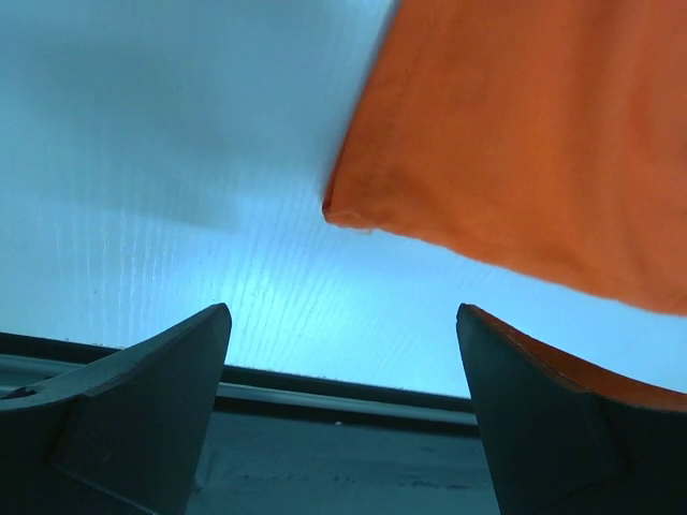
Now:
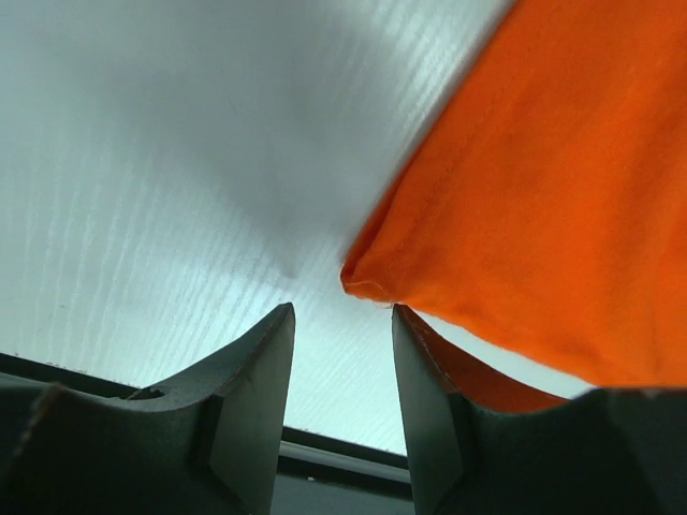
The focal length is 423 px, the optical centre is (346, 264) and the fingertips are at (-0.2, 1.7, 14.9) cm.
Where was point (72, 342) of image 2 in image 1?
[110, 322]
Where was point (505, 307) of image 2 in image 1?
[480, 222]
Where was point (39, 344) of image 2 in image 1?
[83, 328]
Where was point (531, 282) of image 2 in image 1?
[500, 194]
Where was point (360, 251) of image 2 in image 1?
[333, 183]
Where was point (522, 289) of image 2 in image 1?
[492, 202]
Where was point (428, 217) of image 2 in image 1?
[389, 141]
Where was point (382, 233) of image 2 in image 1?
[349, 163]
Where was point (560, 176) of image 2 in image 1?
[505, 86]
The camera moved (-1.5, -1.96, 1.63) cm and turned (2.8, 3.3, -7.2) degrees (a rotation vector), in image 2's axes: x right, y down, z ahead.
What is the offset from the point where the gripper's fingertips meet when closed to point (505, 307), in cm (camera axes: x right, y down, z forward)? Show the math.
Same point in image 1: (480, 222)
Lens distortion: small
Corrected for the turn = (480, 222) rotated by (-2.8, -3.3, 7.2) degrees = (456, 259)
Disparity in x = 456 - 505 = -49 px
Pixels from centre = 456 - 346 = 110 px
Depth = (focal length * move right - pixels from centre * move ahead) / disparity = (423 * (-1.5) - 110 * 1.63) / (-49) = (-634.5 - 179.3) / (-49) = -813.8 / (-49) = 16.6 cm
Right of the camera = (x - centre x) * depth / focal length = (505 - 346) * 16.6 / 423 = 6.2 cm
Down from the camera = (y - centre y) * depth / focal length = (307 - 264) * 16.6 / 423 = 1.7 cm
From the fingertips = (right, down, depth) - fingertips = (6.2, 1.7, 16.6) - (-0.2, 1.7, 14.9) = (6.4, 0.0, 1.7) cm
Between the fingers? no
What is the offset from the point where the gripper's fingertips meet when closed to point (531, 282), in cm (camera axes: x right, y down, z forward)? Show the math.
Same point in image 1: (500, 194)
Lens distortion: small
Corrected for the turn = (500, 194) rotated by (-2.8, -3.3, 7.2) degrees = (478, 234)
Disparity in x = 478 - 531 = -53 px
Pixels from centre = 478 - 346 = 132 px
Depth = (focal length * move right - pixels from centre * move ahead) / disparity = (423 * (-1.5) - 132 * 1.63) / (-53) = (-634.5 - 215.16) / (-53) = -849.66 / (-53) = 16.0 cm
Right of the camera = (x - centre x) * depth / focal length = (531 - 346) * 16.0 / 423 = 7.0 cm
Down from the camera = (y - centre y) * depth / focal length = (282 - 264) * 16.0 / 423 = 0.7 cm
From the fingertips = (right, down, depth) - fingertips = (7.0, 0.7, 16.0) - (-0.2, 1.7, 14.9) = (7.2, -1.0, 1.1) cm
Between the fingers? no
